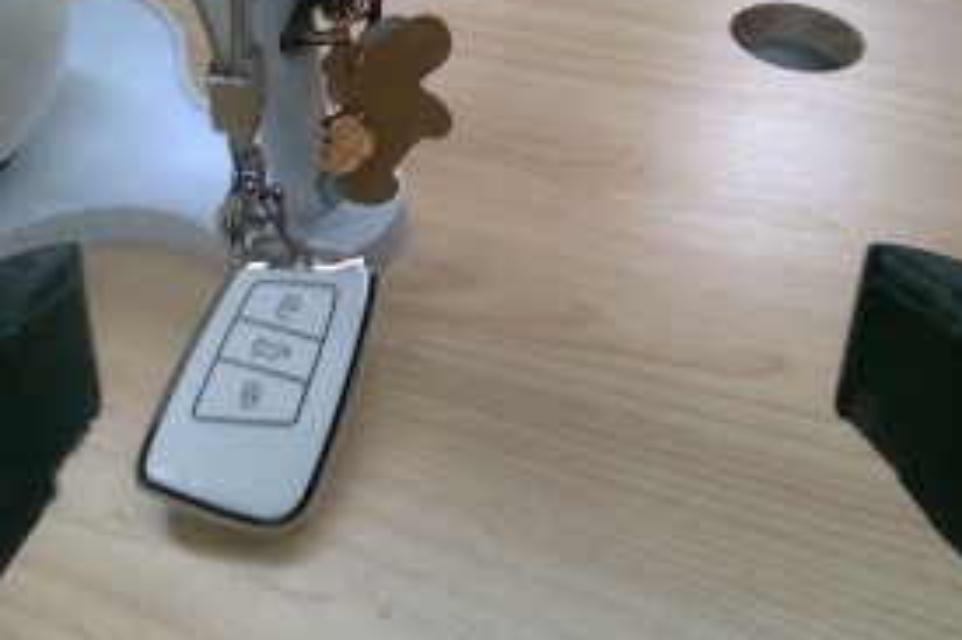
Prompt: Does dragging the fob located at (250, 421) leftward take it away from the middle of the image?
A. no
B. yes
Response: B. yes

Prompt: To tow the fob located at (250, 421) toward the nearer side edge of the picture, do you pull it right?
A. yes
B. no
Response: B. no

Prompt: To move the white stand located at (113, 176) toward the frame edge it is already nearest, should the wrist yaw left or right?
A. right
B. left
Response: A. right

